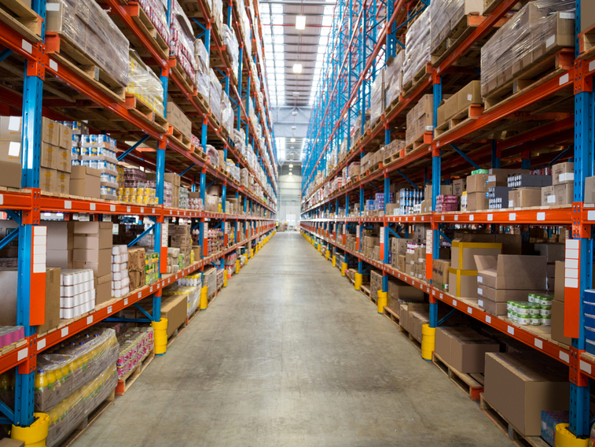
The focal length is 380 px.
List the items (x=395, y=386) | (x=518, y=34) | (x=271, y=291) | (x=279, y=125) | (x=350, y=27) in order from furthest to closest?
(x=279, y=125) > (x=350, y=27) > (x=271, y=291) > (x=395, y=386) > (x=518, y=34)

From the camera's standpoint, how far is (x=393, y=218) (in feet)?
22.2

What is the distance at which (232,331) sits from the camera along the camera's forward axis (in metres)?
6.08

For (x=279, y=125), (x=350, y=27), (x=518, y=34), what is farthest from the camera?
(x=279, y=125)

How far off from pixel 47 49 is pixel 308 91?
109ft

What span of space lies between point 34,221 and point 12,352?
0.83 m

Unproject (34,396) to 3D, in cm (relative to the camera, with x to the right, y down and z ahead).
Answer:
(-181, 118, 259)

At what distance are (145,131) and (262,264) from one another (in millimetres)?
10411

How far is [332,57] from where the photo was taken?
17.5 metres

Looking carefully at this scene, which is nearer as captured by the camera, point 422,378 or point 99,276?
point 99,276

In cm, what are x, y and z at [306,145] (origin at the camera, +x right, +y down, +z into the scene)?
(90, -839, 4095)

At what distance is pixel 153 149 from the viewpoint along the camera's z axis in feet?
23.2

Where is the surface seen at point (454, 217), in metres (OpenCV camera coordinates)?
(1.81, -0.07, 4.45)

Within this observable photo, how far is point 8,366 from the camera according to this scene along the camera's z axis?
7.53 ft

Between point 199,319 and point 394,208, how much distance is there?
13.4 feet

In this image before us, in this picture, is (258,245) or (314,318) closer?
(314,318)

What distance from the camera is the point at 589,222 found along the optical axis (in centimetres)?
250

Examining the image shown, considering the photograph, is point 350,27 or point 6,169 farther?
point 350,27

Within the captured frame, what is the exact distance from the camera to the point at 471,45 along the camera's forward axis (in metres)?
4.24

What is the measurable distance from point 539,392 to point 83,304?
12.3ft

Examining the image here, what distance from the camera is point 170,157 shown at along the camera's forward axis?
25.3ft

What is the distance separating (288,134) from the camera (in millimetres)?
39694

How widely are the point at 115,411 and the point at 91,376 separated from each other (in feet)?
1.76
